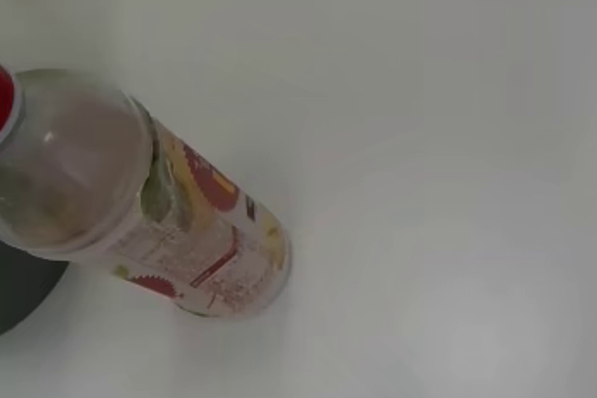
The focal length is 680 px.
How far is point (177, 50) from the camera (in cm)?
42.7
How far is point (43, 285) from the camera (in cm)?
39.3
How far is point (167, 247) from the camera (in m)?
0.268
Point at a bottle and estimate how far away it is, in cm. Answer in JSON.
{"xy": [148, 211], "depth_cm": 24.5}
